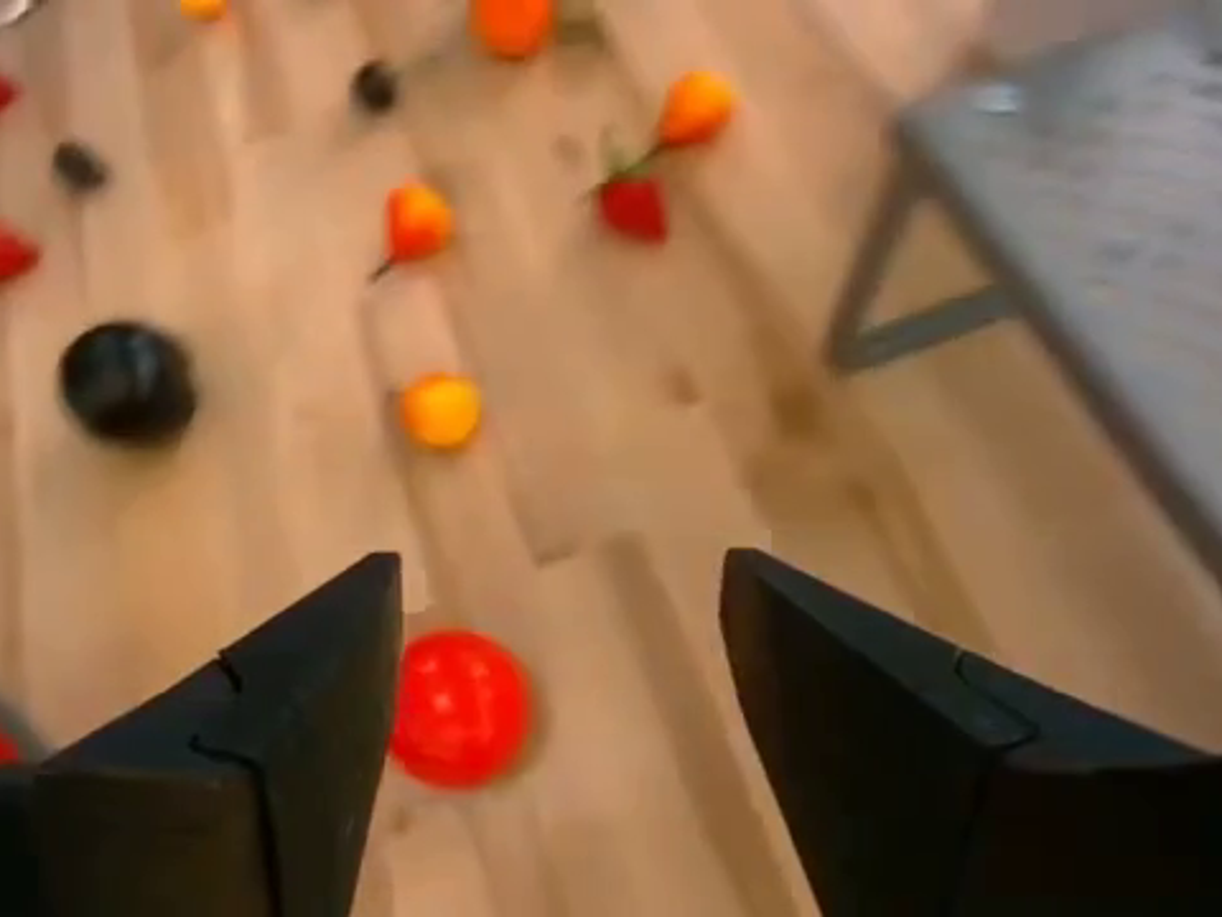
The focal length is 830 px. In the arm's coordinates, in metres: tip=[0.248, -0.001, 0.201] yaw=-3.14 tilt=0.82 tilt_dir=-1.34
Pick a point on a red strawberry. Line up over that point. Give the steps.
Red strawberry: at (1, 255)
Where the gripper would land: (666, 747)
Offset right in the picture ~ -0.323 m
Offset up in the picture ~ 0.245 m
Picture right, in the arm's axes = (cos(yaw), sin(yaw)) = (cos(-3.14), sin(-3.14)) = (-1.000, -0.002)
Picture up, in the arm's axes = (-sin(yaw), cos(yaw)) = (0.002, -1.000)
Move = offset right * picture right + offset up * picture up = -0.323 * (-1.000, -0.002) + 0.245 * (0.002, -1.000) = (0.323, -0.244) m
Goal = tip + move = (0.248, -0.001) + (0.323, -0.244) = (0.571, -0.245) m
Distance to move = sqrt(0.323**2 + (-0.244)**2) = 0.405 m
Lined up before moving (within 0.02 m)? 0.405 >= 0.02, so no
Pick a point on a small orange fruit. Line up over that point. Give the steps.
Small orange fruit: at (441, 403)
Where the gripper would land: (666, 747)
Offset right in the picture ~ -0.080 m
Offset up in the picture ~ 0.132 m
Picture right, in the arm's axes = (cos(yaw), sin(yaw)) = (cos(-3.14), sin(-3.14)) = (-1.000, -0.002)
Picture up, in the arm's axes = (-sin(yaw), cos(yaw)) = (0.002, -1.000)
Move = offset right * picture right + offset up * picture up = -0.080 * (-1.000, -0.002) + 0.132 * (0.002, -1.000) = (0.080, -0.132) m
Goal = tip + move = (0.248, -0.001) + (0.080, -0.132) = (0.328, -0.133) m
Distance to move = sqrt(0.080**2 + (-0.132)**2) = 0.154 m
Lined up before moving (within 0.02 m)? 0.154 >= 0.02, so no
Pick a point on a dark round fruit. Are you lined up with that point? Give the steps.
Dark round fruit: at (126, 365)
Where the gripper would land: (666, 747)
Offset right in the picture ~ -0.214 m
Offset up in the picture ~ 0.153 m
Picture right, in the arm's axes = (cos(yaw), sin(yaw)) = (cos(-3.14), sin(-3.14)) = (-1.000, -0.002)
Picture up, in the arm's axes = (-sin(yaw), cos(yaw)) = (0.002, -1.000)
Move = offset right * picture right + offset up * picture up = -0.214 * (-1.000, -0.002) + 0.153 * (0.002, -1.000) = (0.214, -0.153) m
Goal = tip + move = (0.248, -0.001) + (0.214, -0.153) = (0.462, -0.154) m
Distance to move = sqrt(0.214**2 + (-0.153)**2) = 0.263 m
Lined up (within 0.02 m)? 0.263 >= 0.02, so no
